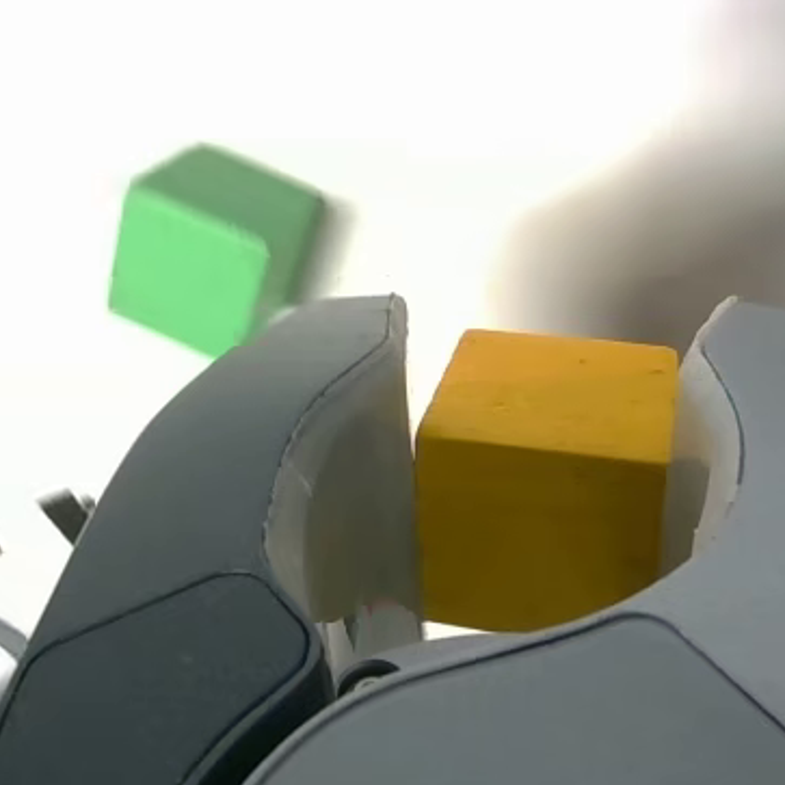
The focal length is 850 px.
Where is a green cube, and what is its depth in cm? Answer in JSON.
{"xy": [217, 234], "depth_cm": 20.8}
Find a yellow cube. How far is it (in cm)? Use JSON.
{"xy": [567, 511], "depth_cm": 12.1}
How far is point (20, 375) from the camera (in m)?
0.304
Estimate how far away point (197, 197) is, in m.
0.215
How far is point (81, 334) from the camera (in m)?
0.287
